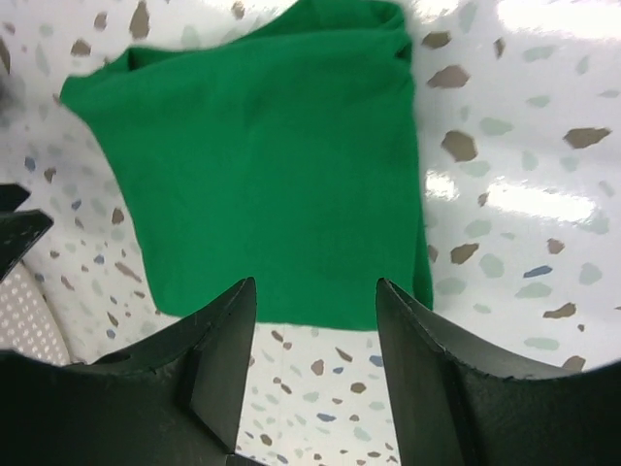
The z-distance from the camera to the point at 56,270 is 40 centimetres.
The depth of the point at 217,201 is 27 centimetres.
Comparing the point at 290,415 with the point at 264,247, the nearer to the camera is the point at 264,247.
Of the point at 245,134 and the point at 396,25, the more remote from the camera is the point at 245,134.
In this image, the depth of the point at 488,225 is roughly 23 centimetres.
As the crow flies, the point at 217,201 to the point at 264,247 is 5 centimetres.
